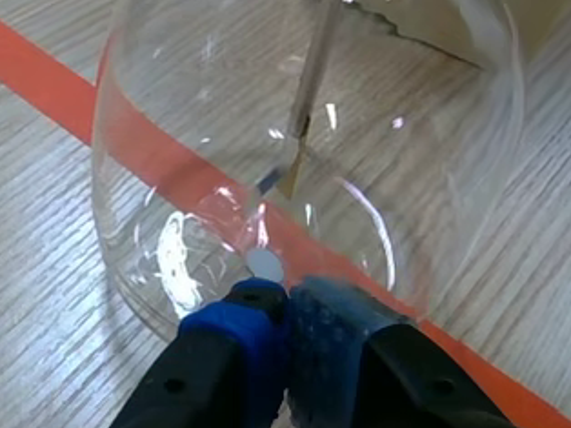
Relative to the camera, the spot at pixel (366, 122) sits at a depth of 9.6 inches.
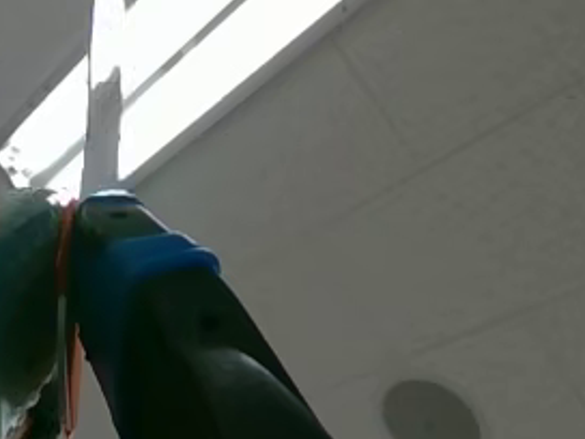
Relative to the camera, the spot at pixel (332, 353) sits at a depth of 78.0 inches.
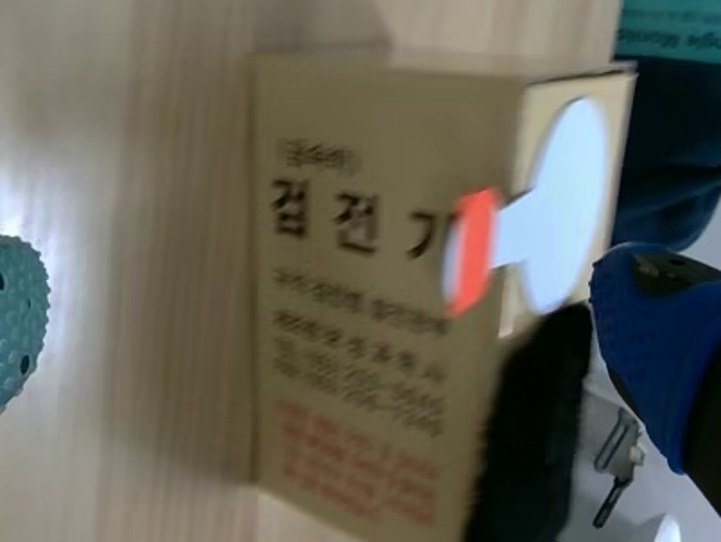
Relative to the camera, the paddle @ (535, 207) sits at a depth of 8.3 inches.
